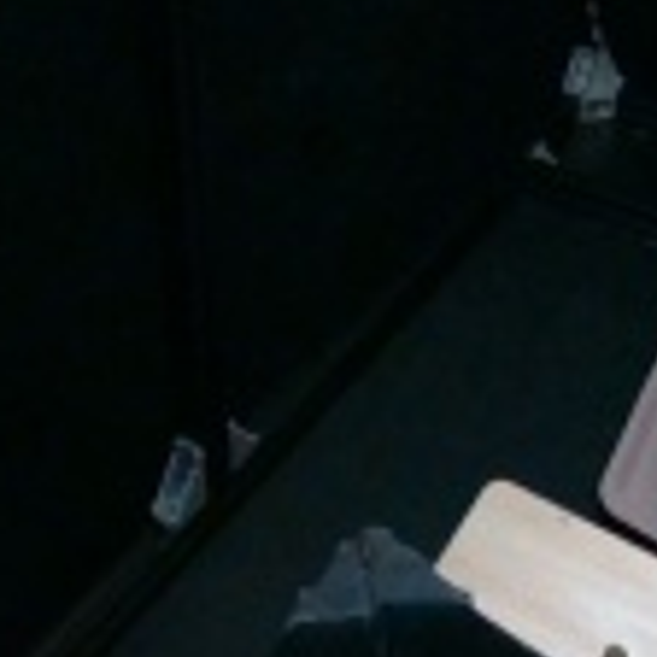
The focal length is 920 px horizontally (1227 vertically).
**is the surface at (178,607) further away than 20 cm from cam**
Yes

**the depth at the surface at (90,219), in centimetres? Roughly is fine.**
41

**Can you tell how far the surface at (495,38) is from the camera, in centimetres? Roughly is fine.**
70

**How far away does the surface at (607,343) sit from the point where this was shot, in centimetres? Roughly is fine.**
62

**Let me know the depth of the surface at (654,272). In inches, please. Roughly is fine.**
26

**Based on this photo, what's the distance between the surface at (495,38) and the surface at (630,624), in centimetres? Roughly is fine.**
44

